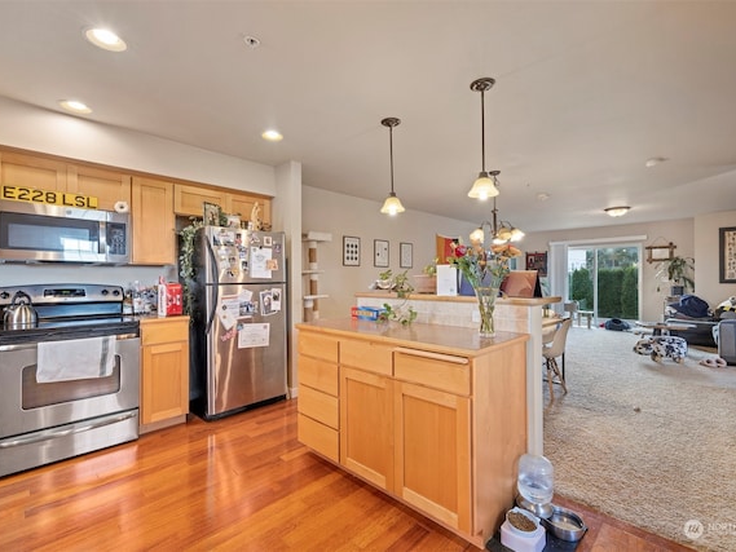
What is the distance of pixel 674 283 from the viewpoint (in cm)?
716

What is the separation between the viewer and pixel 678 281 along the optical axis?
711cm

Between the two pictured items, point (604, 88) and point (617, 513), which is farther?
point (604, 88)

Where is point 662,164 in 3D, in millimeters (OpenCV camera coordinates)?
(3157, -1193, 3746)

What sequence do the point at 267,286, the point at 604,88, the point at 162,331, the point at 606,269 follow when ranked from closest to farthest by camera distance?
the point at 604,88
the point at 162,331
the point at 267,286
the point at 606,269

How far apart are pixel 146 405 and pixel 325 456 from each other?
5.17 feet

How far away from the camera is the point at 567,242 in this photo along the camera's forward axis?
8758mm

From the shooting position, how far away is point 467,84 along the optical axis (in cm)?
219

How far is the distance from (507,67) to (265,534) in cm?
280

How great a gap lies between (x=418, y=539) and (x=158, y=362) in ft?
7.70

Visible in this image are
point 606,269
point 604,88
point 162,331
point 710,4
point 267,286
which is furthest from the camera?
point 606,269

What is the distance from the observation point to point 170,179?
3162 millimetres

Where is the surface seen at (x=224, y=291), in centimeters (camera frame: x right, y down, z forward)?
(-128, 14, 309)

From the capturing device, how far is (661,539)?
1.64 meters

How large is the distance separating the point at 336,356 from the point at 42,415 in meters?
2.01

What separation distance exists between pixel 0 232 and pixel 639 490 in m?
4.36

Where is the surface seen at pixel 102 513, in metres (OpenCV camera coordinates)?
(-1.42, 1.27, 1.85)

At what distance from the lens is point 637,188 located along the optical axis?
4698 mm

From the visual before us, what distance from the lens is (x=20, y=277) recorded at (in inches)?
103

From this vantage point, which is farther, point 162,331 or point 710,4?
point 162,331

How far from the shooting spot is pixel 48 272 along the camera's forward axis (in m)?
2.74

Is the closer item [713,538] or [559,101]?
[713,538]

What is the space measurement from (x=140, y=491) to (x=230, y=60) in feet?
8.35
